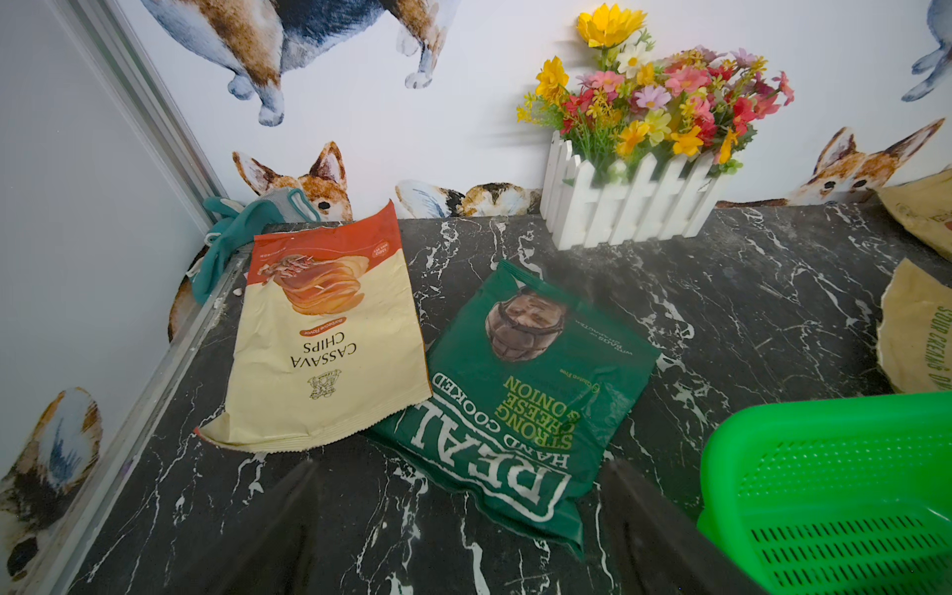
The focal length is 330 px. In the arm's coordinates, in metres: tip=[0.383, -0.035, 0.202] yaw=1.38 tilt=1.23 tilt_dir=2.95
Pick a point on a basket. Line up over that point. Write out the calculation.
Basket: at (828, 478)
Where the gripper would land: (464, 570)
Offset right in the image ≈ 0.254 m
Offset up in the image ≈ 0.042 m
Image right, in the arm's axes = (cos(yaw), sin(yaw)) = (cos(1.38), sin(1.38)) = (0.190, 0.982)
Image up, in the arm's axes = (-sin(yaw), cos(yaw)) = (-0.982, 0.190)
Move = offset right · image right + offset up · image up = 0.254 · (0.190, 0.982) + 0.042 · (-0.982, 0.190) = (0.007, 0.257) m
Target = tip + move = (0.383, -0.035) + (0.007, 0.257) = (0.390, 0.222) m
Length of the move = √(0.007² + 0.257²) = 0.257 m
Already lined up (within 0.02 m)? 0.257 ≥ 0.02, so no
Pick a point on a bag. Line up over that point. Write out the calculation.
Bag: at (540, 373)
Where the gripper would land: (464, 570)
Offset right in the image ≈ 0.067 m
Offset up in the image ≈ 0.126 m
Image right, in the arm's axes = (cos(yaw), sin(yaw)) = (cos(1.38), sin(1.38)) = (0.190, 0.982)
Image up, in the arm's axes = (-sin(yaw), cos(yaw)) = (-0.982, 0.190)
Move = offset right · image right + offset up · image up = 0.067 · (0.190, 0.982) + 0.126 · (-0.982, 0.190) = (-0.111, 0.090) m
Target = tip + move = (0.383, -0.035) + (-0.111, 0.090) = (0.272, 0.055) m
Length of the move = √((-0.111)² + 0.090²) = 0.143 m
Already lined up (within 0.02 m)? 0.143 ≥ 0.02, so no
